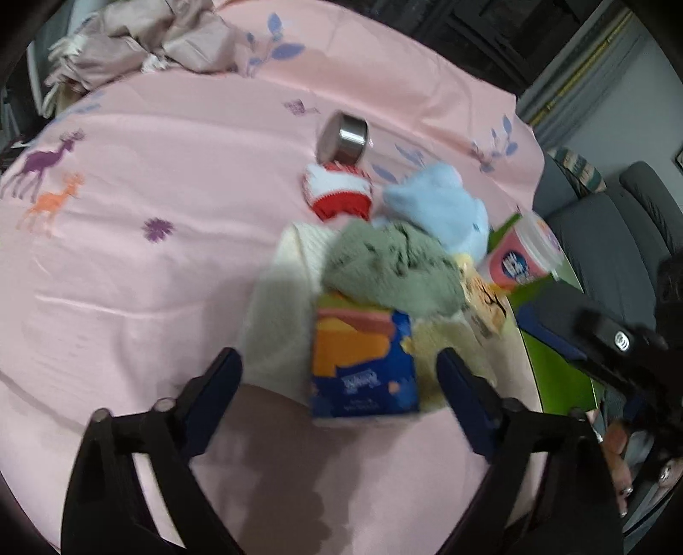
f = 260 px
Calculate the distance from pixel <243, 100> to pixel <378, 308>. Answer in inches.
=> 13.4in
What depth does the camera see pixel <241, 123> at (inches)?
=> 9.9in
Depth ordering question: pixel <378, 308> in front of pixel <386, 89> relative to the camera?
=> yes
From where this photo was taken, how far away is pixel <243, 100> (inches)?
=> 11.1in
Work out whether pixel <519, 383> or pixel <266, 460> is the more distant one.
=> pixel <519, 383>
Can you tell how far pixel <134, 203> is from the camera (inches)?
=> 5.9in
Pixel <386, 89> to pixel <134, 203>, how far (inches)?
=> 20.1in
